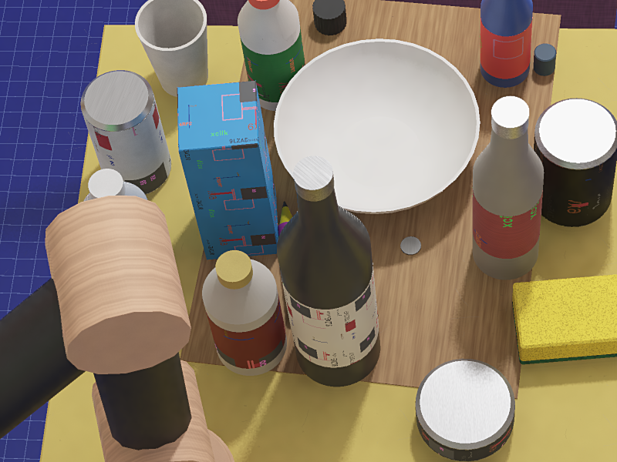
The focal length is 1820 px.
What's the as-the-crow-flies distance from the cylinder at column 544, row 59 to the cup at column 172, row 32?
Around 0.36 m.
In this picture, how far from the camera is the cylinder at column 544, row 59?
Around 1.73 m.
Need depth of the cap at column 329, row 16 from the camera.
Around 1.77 m.
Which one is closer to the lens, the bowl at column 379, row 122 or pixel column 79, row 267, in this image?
Pixel column 79, row 267.
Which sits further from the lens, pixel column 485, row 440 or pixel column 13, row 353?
Pixel column 485, row 440.
